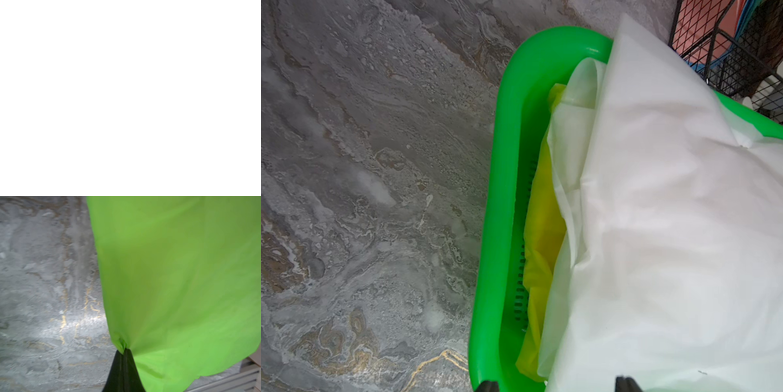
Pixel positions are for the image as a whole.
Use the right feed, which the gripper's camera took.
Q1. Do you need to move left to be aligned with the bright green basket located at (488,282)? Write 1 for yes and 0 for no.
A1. 1

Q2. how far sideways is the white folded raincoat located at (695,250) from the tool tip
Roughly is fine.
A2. 9 cm right

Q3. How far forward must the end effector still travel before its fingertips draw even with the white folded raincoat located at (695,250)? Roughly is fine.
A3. 8 cm

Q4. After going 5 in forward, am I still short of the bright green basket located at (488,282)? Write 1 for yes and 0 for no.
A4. 0

